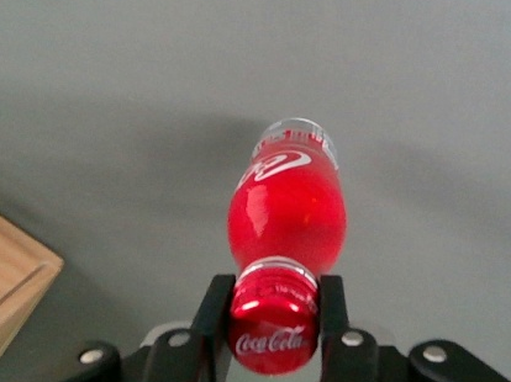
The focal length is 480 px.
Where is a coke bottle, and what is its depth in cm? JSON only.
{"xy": [288, 219], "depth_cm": 17.7}
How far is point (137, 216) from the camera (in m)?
0.479
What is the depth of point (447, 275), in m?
0.478
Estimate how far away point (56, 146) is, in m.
0.463
